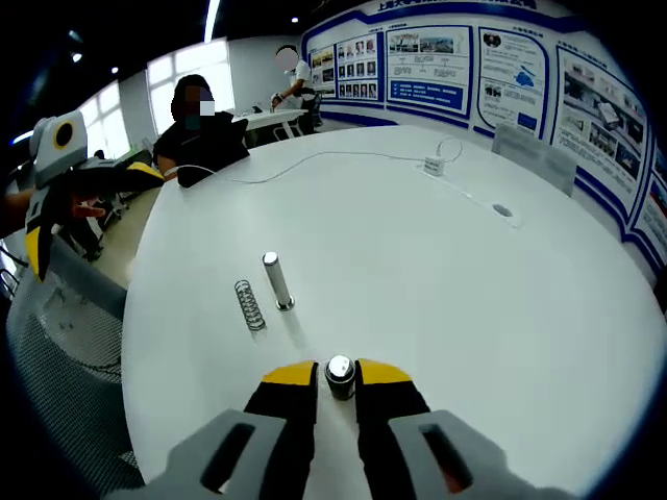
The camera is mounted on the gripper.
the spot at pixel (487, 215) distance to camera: 29.7 cm.
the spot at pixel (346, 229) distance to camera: 27.2 cm.
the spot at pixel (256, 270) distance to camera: 22.4 cm.
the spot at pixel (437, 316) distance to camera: 17.5 cm.
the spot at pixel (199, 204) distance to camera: 35.8 cm.
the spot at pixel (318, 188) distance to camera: 36.4 cm.
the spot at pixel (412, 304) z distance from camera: 18.6 cm.
